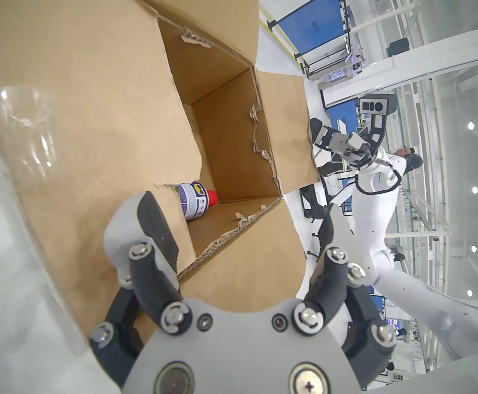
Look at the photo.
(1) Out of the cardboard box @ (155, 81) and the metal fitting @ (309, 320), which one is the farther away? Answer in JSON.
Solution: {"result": "cardboard box"}
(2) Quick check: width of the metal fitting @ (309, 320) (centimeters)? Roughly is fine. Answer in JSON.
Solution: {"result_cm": 1}
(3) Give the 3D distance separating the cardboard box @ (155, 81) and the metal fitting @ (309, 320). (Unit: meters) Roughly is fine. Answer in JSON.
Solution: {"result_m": 0.18}
